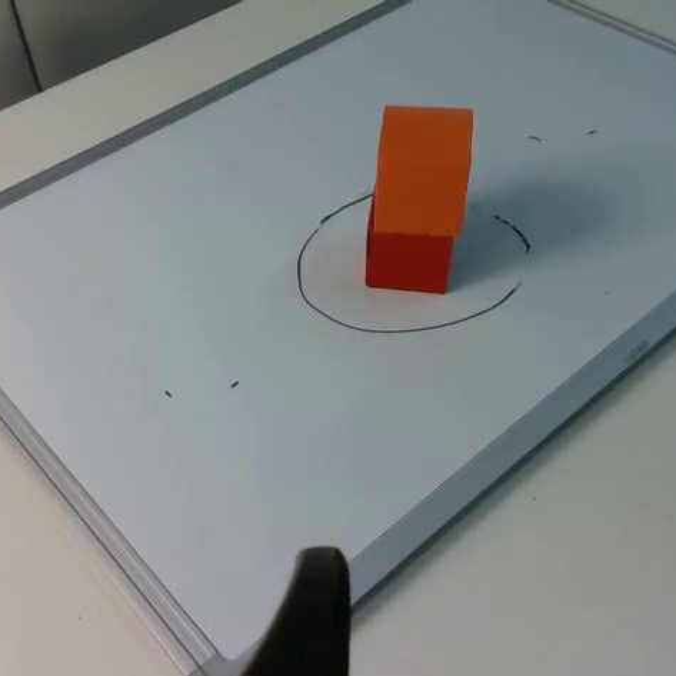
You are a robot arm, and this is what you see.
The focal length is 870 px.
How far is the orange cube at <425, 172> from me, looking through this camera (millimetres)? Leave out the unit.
476

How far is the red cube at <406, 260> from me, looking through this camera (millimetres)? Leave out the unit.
518

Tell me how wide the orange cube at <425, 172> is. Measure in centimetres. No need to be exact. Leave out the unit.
5

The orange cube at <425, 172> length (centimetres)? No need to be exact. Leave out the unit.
11

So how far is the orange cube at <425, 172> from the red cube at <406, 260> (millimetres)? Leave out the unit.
60

